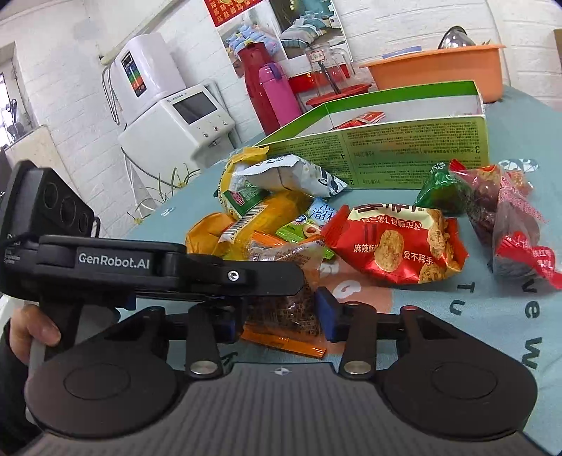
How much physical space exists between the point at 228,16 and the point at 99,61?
726mm

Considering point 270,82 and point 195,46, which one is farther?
point 195,46

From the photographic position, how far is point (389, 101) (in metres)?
0.353

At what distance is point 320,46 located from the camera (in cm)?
58.5

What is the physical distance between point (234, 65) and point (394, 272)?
2.787 feet

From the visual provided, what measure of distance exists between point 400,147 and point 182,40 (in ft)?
3.159

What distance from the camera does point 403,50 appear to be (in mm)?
438

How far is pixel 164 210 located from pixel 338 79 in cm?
54.1

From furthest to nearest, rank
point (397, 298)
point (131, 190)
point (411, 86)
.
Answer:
point (131, 190) > point (411, 86) > point (397, 298)

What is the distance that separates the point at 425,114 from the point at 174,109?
707mm

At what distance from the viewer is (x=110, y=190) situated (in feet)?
3.089

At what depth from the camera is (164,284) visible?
0.279 feet

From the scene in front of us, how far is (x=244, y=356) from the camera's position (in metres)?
0.145

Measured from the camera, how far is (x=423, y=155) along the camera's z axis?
0.193 meters

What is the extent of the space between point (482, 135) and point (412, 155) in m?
0.067

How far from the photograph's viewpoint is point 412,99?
1.070 ft

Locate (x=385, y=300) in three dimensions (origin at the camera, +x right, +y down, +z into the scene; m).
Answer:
(0.060, 0.043, 0.141)

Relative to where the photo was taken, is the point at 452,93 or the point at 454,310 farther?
the point at 452,93

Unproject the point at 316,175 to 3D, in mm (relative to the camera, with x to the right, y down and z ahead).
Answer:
(31, -48, 237)

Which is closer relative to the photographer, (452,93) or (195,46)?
(452,93)

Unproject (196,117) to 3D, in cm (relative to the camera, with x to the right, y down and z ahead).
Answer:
(-28.1, -35.8, 76.8)

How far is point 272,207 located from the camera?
0.740 feet

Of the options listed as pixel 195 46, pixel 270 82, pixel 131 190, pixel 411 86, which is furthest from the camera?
pixel 131 190
